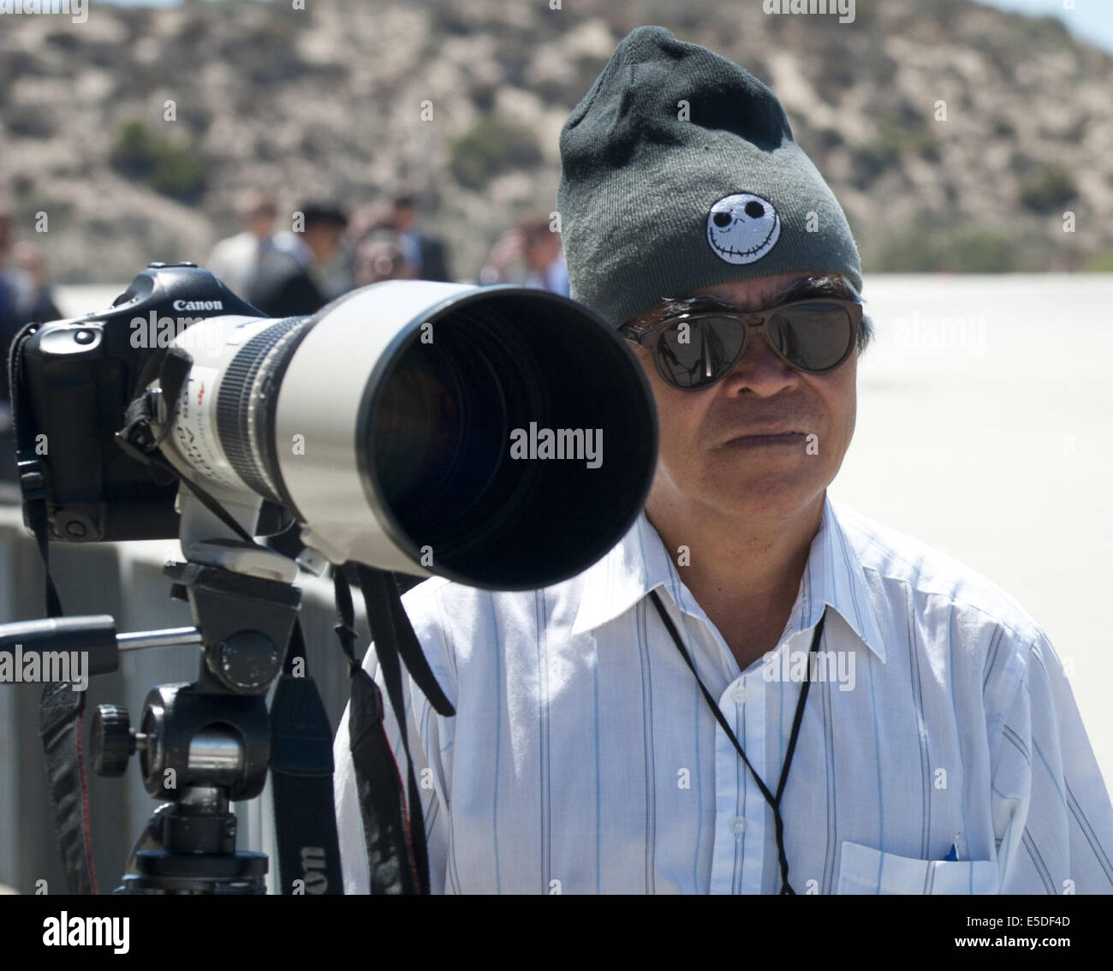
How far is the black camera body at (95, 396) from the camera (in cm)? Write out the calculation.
Edge pixels: (149, 266), (147, 539)
Real size ≈ 31.2 cm
Size in the image = √((149 − 147)² + (539 − 266)²) = 273 px
Focal length ≈ 1670 px
Distance from the camera = focal length × real size ÷ size in the image = 1670 × 31.2 ÷ 273 = 190.9 cm
